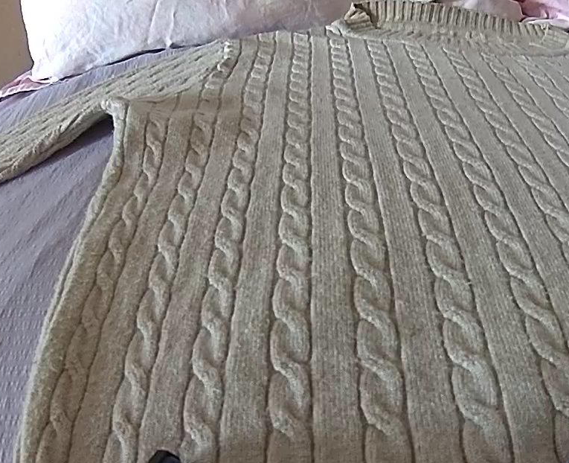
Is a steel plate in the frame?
nope
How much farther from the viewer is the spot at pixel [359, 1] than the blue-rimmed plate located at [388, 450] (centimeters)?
not in frame
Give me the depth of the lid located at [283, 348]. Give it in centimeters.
not found
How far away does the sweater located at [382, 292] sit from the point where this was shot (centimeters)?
approximately 13.7 centimetres
